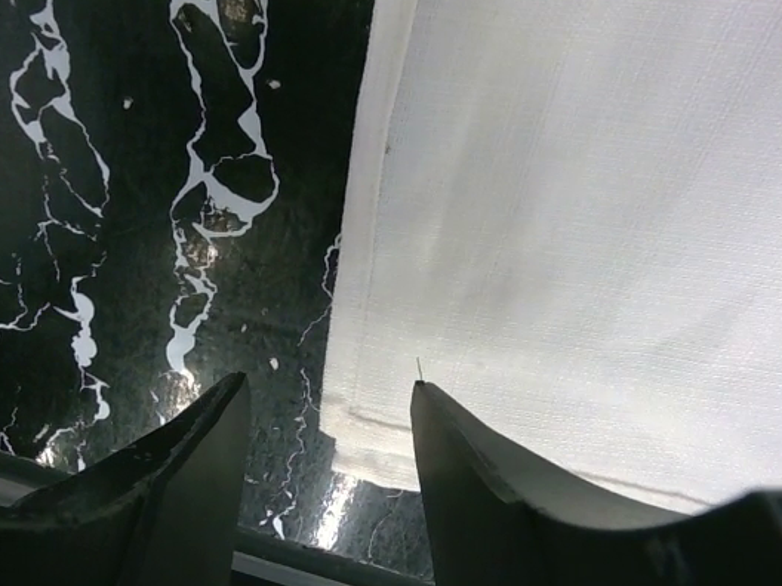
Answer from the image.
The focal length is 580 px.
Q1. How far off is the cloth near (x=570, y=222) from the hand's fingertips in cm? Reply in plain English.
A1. The separation between the fingertips and the cloth measures 7.8 cm.

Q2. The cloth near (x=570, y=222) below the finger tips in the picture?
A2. No.

